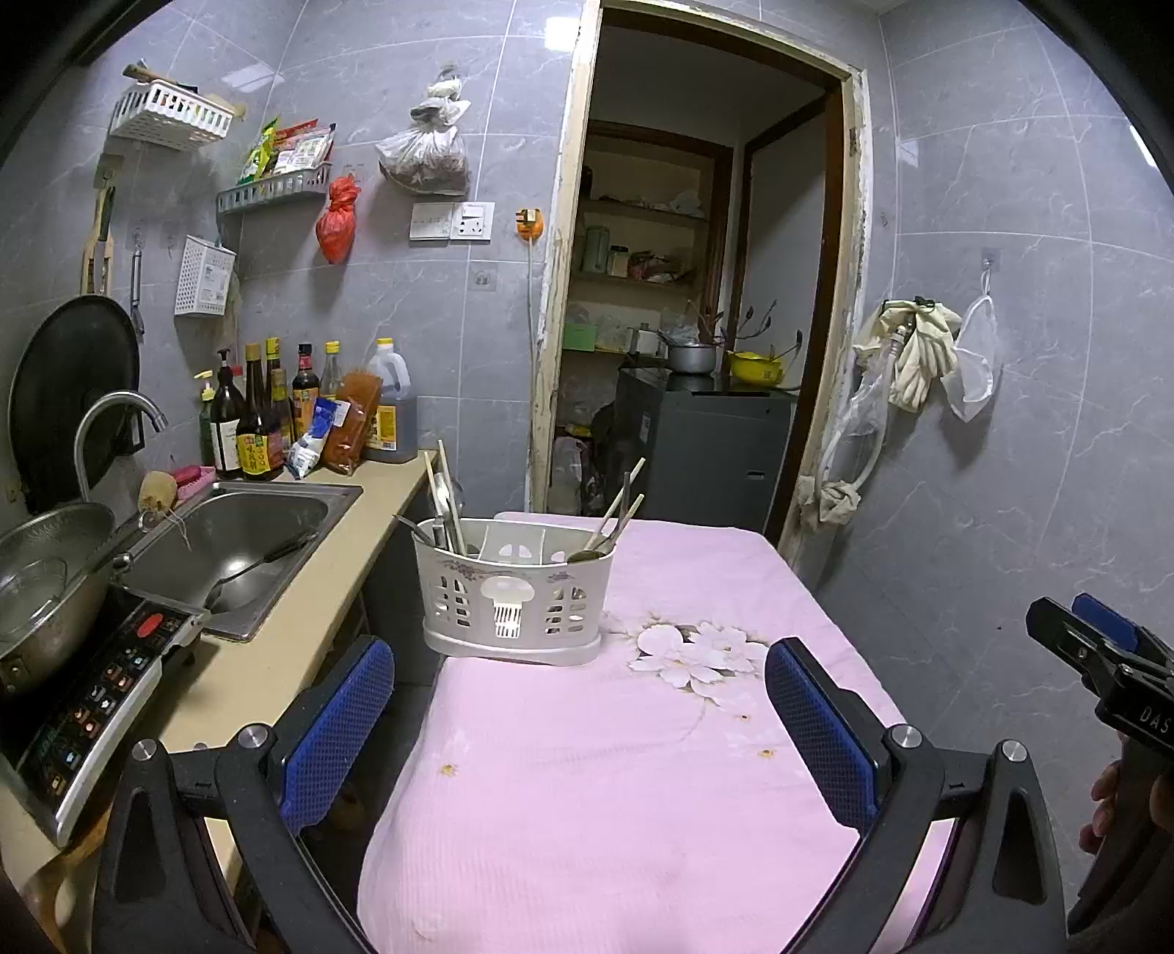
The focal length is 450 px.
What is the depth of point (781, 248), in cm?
143.3
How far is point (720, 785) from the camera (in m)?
0.311
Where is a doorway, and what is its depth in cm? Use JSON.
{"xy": [698, 293], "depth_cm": 204.0}
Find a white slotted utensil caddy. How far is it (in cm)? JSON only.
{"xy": [513, 591], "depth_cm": 39.3}
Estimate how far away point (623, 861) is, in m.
0.247
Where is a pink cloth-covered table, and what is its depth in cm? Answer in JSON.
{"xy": [624, 770], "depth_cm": 32.6}
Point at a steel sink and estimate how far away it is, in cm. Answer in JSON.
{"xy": [235, 535], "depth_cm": 68.3}
